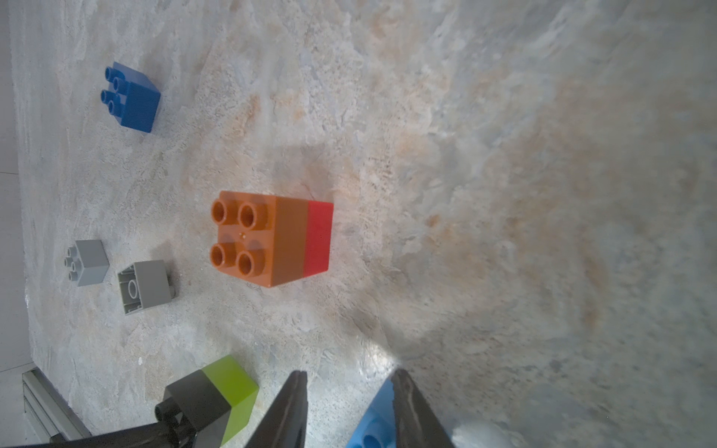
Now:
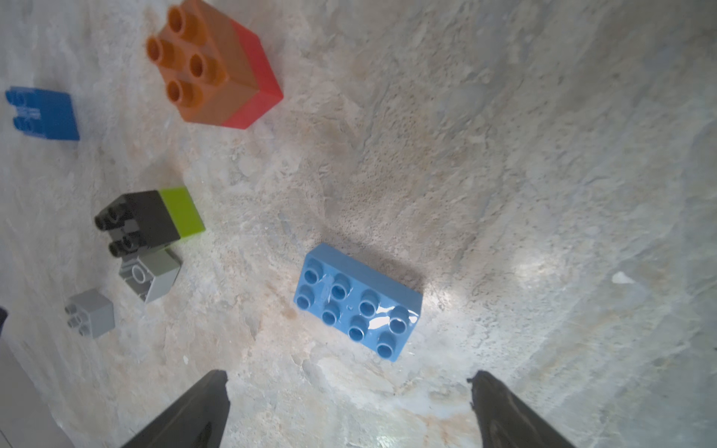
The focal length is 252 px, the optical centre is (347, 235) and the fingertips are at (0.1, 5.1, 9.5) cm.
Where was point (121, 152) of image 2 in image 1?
[176, 172]
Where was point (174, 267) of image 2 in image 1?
[166, 299]
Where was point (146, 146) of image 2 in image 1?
[197, 189]
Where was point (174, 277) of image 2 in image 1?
[164, 302]
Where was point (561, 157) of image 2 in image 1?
out of view
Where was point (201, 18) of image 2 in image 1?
[274, 214]
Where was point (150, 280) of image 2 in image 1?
[139, 303]
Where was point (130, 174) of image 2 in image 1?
[173, 195]
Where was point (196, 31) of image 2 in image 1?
[266, 221]
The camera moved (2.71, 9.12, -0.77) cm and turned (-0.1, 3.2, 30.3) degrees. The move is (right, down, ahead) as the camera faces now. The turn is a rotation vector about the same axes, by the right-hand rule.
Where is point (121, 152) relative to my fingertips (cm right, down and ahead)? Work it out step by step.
Same point in image 1: (176, 172)
Lens distortion: small
Without the rotation = (176, 172) rotated by (0.1, -3.2, -30.3) degrees = (146, 272)
Parallax in y = 272 - 152 = 120 px
Pixels from centre = 272 - 235 = 37 px
Depth = (focal length * move down - pixels from centre * move ahead) / parallax = (252 * 9.12 - 37 * (-0.77)) / 120 = (2298.24 - (-28.49)) / 120 = 2326.73 / 120 = 19.4 cm
Right of the camera ~ -17.4 cm
Down from the camera ~ -6.1 cm
From the fingertips = (right, down, depth) - fingertips = (-17.4, -6.1, 19.4) - (0.1, 5.1, 9.5) = (-17.5, -11.2, 9.9) cm
Between the fingers? no
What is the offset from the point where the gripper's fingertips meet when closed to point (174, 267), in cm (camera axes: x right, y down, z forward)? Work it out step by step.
Same point in image 1: (166, 299)
Lens distortion: small
Without the rotation = (166, 299) rotated by (0.1, -3.2, -30.3) degrees = (205, 390)
Parallax in y = 390 - 267 = 123 px
Pixels from centre = 390 - 235 = 155 px
Depth = (focal length * move down - pixels from centre * move ahead) / parallax = (252 * 9.12 - 155 * (-0.77)) / 123 = (2298.24 - (-119.35)) / 123 = 2417.59 / 123 = 19.7 cm
Right of the camera ~ -13.5 cm
Down from the camera ~ 2.3 cm
From the fingertips = (right, down, depth) - fingertips = (-13.5, 2.3, 19.7) - (0.1, 5.1, 9.5) = (-13.6, -2.8, 10.2) cm
Between the fingers? no
